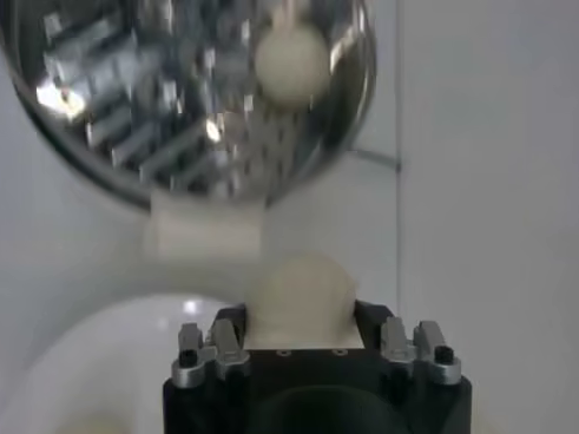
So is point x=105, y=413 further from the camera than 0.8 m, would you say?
no
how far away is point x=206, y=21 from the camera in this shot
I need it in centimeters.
The z-distance from the camera to point x=206, y=21 is 36.8 cm.
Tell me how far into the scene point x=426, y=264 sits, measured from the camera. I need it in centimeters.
Along the camera's viewing axis, point x=426, y=264 is 57.5 cm out.
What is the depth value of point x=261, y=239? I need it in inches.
From the viewpoint of this photo, point x=261, y=239 is 12.0 in away.
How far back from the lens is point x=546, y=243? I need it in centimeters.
From the lens, point x=546, y=243 is about 64.4 cm away.
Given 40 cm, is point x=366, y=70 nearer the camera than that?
yes
